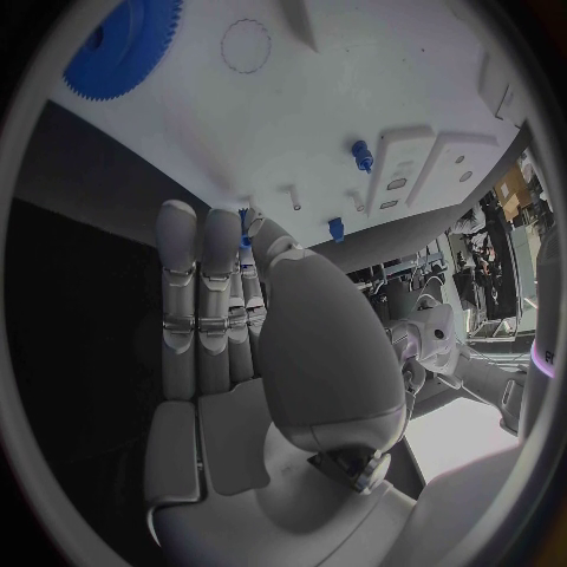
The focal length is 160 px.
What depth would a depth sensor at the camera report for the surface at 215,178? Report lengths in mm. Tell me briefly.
It's about 110 millimetres away.
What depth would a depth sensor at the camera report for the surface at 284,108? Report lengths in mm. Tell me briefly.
It's about 72 millimetres away.
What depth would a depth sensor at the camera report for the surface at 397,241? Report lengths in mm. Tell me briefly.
It's about 339 millimetres away.
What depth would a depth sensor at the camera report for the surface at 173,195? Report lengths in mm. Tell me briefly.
It's about 114 millimetres away.
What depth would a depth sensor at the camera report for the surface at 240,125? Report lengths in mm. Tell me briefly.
It's about 77 millimetres away.
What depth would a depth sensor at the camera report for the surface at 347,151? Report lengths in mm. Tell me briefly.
It's about 105 millimetres away.
